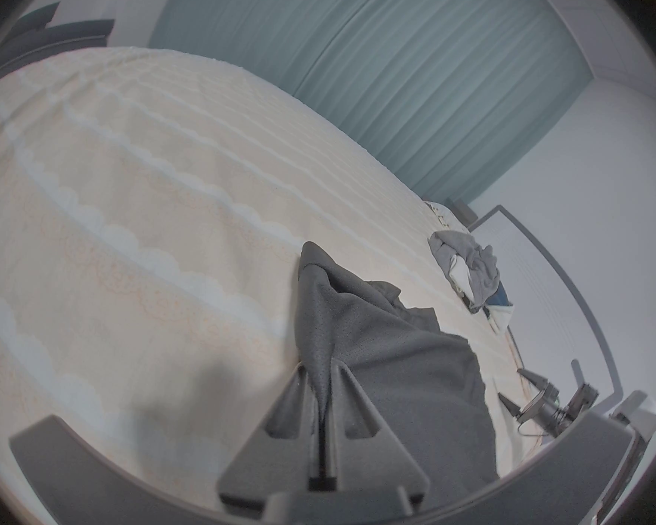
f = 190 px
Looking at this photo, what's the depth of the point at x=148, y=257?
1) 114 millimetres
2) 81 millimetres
2
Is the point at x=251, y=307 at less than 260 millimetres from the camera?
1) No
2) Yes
2
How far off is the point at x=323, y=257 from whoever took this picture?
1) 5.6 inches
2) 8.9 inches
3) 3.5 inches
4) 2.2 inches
1
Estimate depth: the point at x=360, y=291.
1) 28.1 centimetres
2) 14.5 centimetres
2
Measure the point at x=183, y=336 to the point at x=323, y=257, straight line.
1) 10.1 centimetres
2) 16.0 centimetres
1
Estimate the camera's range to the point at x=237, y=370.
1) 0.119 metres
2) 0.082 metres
2
